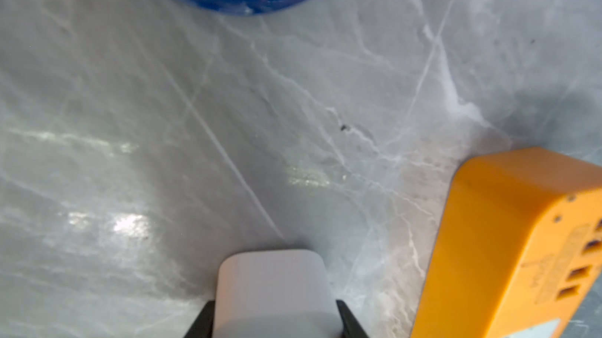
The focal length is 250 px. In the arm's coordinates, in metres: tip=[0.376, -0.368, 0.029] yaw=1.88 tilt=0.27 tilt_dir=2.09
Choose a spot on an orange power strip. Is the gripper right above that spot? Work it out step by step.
Orange power strip: pixel (541, 211)
Where the gripper would land: (277, 314)
Error right in the image ≈ 0.079 m
Error up in the image ≈ 0.042 m
Image right, in the arm's axes = (cos(yaw), sin(yaw)) = (cos(1.88), sin(1.88)) = (-0.304, 0.953)
Image up, in the arm's axes = (-sin(yaw), cos(yaw)) = (-0.953, -0.304)
Move = error right · image right + error up · image up = 0.079 · (-0.304, 0.953) + 0.042 · (-0.953, -0.304) = (-0.064, 0.063) m
Goal = tip + move = (0.376, -0.368) + (-0.064, 0.063) = (0.312, -0.305) m
Length of the move = √((-0.064)² + 0.063²) = 0.090 m
Lined up (within 0.02 m)? 0.090 ≥ 0.02, so no
